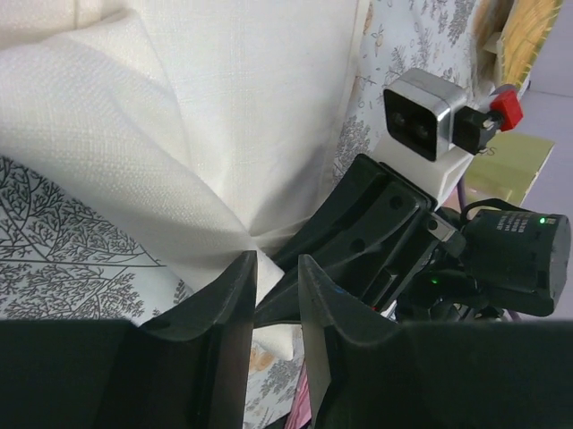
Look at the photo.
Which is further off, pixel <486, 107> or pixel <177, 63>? pixel <486, 107>
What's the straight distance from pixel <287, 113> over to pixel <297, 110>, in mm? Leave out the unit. 9
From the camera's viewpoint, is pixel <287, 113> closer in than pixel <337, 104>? Yes
